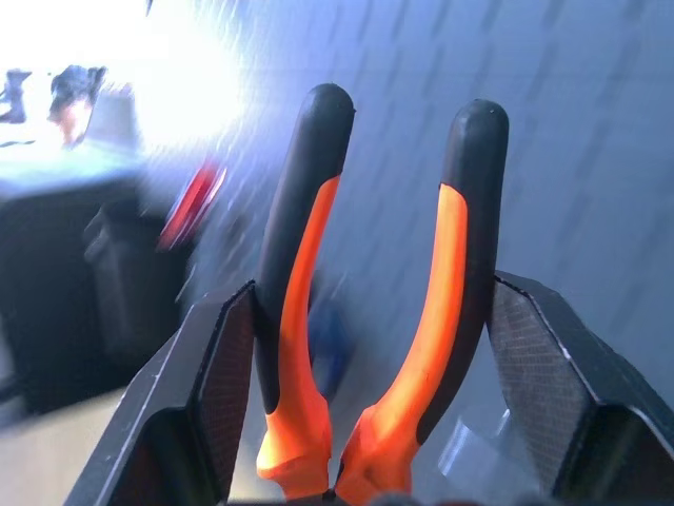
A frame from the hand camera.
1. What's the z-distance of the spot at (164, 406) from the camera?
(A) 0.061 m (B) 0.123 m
(A) 0.061 m
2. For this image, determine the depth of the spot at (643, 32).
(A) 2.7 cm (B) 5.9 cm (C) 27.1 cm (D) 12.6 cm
(D) 12.6 cm
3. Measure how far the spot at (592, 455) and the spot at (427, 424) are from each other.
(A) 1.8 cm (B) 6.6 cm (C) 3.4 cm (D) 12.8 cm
(C) 3.4 cm
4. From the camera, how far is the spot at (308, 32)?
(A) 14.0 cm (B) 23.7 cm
(B) 23.7 cm
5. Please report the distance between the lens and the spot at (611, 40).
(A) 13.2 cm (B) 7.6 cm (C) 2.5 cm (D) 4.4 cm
(A) 13.2 cm
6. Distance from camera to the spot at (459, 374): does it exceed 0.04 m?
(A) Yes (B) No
(A) Yes
